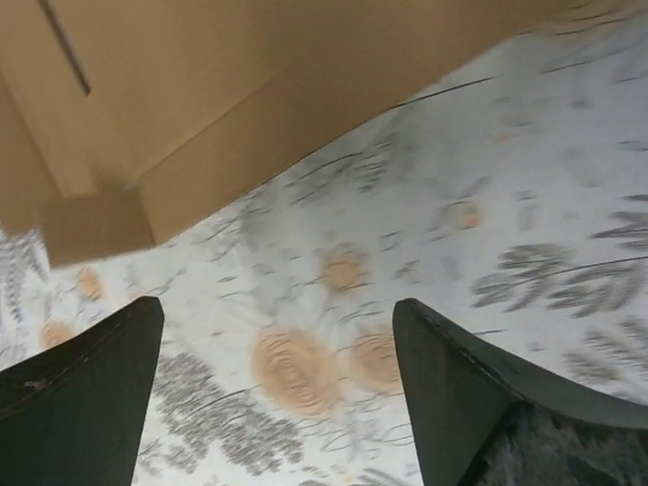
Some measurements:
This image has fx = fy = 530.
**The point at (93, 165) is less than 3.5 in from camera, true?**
No.

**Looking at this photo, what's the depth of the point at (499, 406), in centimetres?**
The depth is 8.2 cm.

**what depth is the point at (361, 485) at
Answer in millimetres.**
Depth: 224 mm.

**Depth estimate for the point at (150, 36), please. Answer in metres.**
Estimated at 0.186 m.

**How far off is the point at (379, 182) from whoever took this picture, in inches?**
7.0 in from the camera.

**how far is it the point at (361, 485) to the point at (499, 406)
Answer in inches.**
I'd say 6.4 in.

